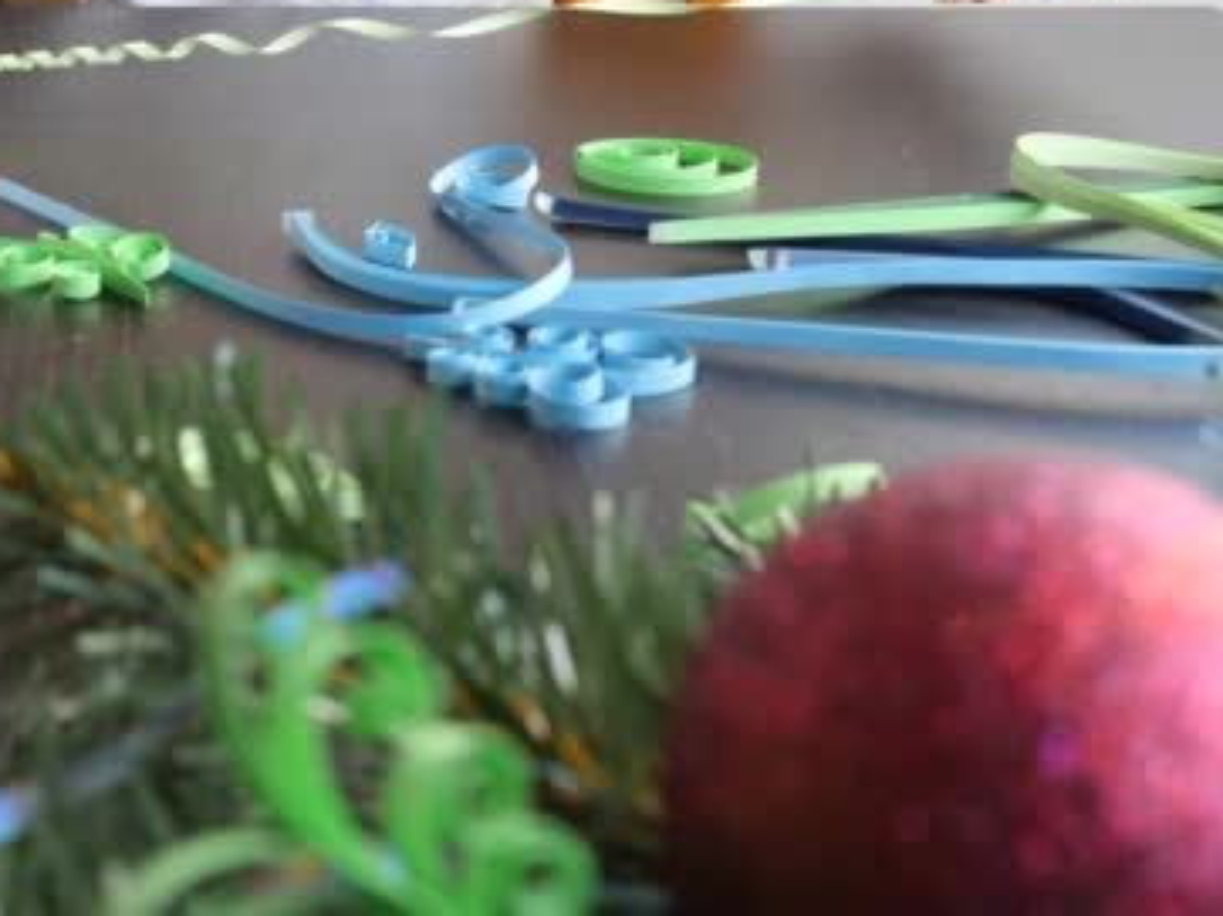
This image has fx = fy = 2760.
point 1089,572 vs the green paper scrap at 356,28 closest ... Point 1089,572.
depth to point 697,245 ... 662 millimeters.
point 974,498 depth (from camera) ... 354 millimeters.
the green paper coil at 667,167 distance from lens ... 709 millimeters.
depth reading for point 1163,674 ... 343 millimeters.
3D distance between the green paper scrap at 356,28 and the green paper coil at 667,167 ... 224 millimeters.
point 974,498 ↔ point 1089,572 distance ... 17 millimeters.
